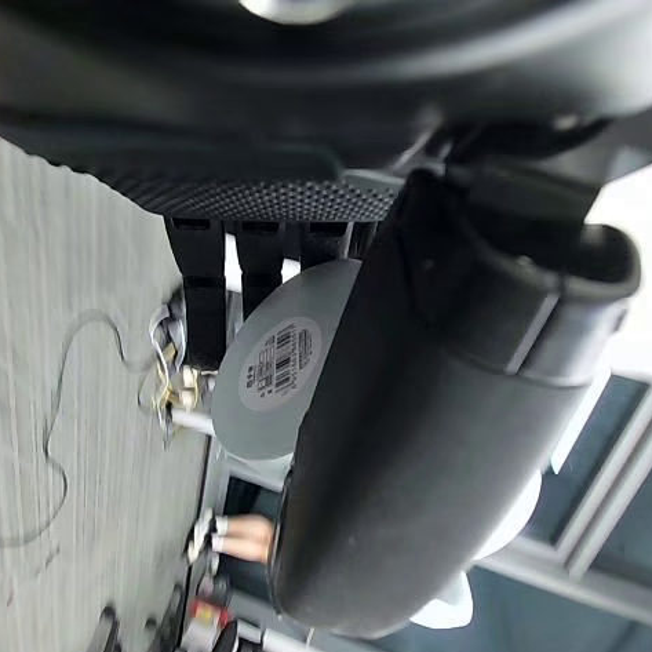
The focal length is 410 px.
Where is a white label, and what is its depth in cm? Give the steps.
Location: (279, 375)
Edge pixels: (242, 402), (317, 327)
Span in the image = √((317 - 242)² + (402 - 327)²) = 106 px
Physical span ≈ 3.1 cm
Distance = focal length × physical span / span in the image = 410 × 3.1 / 106 = 12.0 cm
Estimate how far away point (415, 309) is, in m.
0.04
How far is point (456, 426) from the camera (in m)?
0.04
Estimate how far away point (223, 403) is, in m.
0.13
